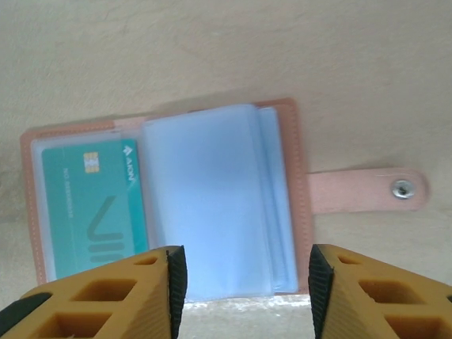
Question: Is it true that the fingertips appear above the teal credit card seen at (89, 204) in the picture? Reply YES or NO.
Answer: NO

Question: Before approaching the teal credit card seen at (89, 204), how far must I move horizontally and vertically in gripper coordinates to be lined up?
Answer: left by 9 cm; down by 3 cm

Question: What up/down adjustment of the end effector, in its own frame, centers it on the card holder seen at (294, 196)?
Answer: down by 3 cm

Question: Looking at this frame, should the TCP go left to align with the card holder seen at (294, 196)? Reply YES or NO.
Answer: NO

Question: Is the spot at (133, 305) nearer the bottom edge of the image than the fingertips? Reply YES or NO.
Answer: YES

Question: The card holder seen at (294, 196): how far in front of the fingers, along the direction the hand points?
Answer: approximately 7 cm

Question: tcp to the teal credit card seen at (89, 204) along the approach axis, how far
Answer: approximately 7 cm

